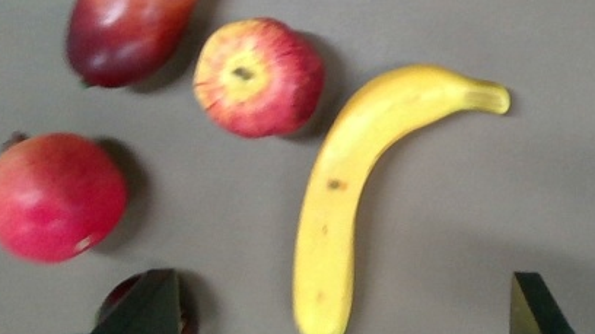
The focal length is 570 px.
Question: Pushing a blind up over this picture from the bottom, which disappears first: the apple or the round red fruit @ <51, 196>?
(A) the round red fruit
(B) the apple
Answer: (A)

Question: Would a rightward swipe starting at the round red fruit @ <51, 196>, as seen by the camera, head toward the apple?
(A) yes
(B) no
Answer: (A)

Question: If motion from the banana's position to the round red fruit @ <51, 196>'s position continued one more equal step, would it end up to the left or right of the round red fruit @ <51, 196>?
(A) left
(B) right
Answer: (A)

